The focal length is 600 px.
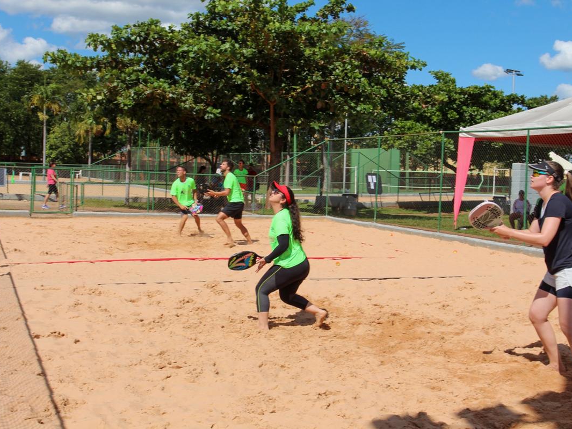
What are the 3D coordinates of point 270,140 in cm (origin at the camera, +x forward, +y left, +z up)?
(2170, 57, 268)

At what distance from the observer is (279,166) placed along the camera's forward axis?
21.7 metres

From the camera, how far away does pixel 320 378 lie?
5.11 meters

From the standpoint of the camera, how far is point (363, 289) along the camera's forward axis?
839 centimetres

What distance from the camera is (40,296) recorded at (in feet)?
24.2

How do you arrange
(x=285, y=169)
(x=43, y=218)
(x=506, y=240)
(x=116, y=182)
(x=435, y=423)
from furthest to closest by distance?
1. (x=285, y=169)
2. (x=116, y=182)
3. (x=43, y=218)
4. (x=506, y=240)
5. (x=435, y=423)

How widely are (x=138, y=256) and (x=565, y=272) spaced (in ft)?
26.6

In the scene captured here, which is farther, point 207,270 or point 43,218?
point 43,218

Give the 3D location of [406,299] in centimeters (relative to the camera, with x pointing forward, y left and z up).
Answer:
(786, -160, -112)

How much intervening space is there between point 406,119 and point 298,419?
83.4 ft

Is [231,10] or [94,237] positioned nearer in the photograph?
[94,237]

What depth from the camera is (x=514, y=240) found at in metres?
13.3

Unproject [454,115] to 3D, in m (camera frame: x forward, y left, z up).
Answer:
(27.57, -7.83, 4.60)

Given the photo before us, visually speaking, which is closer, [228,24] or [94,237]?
[94,237]

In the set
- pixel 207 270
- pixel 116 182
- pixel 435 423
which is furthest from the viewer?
pixel 116 182

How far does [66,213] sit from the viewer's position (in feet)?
61.1

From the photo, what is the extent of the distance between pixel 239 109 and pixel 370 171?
32.7 ft

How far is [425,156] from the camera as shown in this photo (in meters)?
29.2

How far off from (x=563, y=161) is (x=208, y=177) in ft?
37.8

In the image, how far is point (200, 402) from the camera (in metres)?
4.53

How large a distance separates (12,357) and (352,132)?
44445 millimetres

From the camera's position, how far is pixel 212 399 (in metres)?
4.60

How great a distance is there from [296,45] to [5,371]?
1616 centimetres
